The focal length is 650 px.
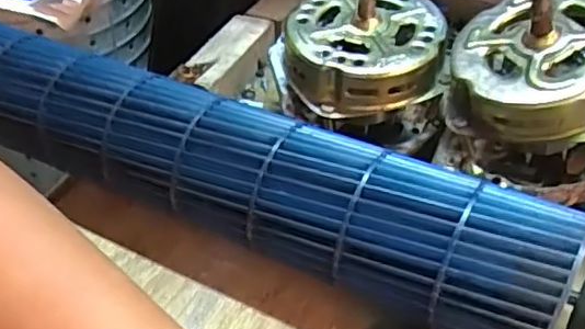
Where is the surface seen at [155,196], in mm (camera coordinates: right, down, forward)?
(-89, 21, 415)

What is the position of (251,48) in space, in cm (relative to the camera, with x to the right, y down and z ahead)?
(-3.7, -10.1, 59.1)

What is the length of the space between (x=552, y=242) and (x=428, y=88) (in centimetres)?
16.6

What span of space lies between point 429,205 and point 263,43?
311 millimetres

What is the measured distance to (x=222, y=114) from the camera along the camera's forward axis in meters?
0.41

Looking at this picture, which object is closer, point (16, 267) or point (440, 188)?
point (16, 267)

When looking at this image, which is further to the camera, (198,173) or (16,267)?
(198,173)

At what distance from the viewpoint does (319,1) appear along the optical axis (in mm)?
489

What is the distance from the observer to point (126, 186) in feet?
1.40

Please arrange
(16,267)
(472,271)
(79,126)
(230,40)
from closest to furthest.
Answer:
1. (16,267)
2. (472,271)
3. (79,126)
4. (230,40)

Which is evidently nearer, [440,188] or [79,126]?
[440,188]

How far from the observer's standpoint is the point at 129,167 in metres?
0.41

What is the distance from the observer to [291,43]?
0.47 m

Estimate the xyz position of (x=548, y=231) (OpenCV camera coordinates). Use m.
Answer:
(0.126, 0.034, 0.321)

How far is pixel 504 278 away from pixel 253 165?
151 millimetres

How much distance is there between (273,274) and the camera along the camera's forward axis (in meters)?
0.42

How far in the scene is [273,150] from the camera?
379 mm

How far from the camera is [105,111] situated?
1.382 ft

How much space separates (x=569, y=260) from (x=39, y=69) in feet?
1.18

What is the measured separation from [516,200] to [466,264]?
0.152 feet

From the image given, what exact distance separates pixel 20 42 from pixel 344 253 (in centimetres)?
29.3

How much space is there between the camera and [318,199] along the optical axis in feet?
1.18

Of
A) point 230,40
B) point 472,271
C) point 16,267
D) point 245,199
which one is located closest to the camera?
point 16,267
